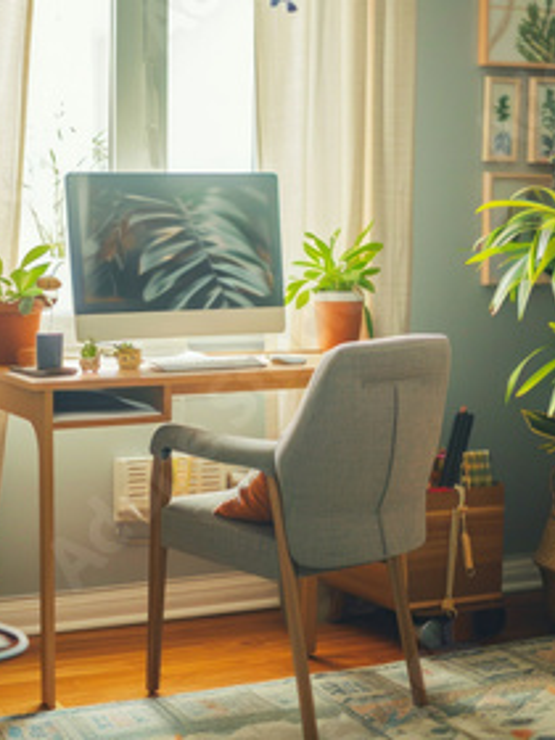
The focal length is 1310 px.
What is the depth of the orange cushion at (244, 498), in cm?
296.1
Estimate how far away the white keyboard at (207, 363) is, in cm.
333.4
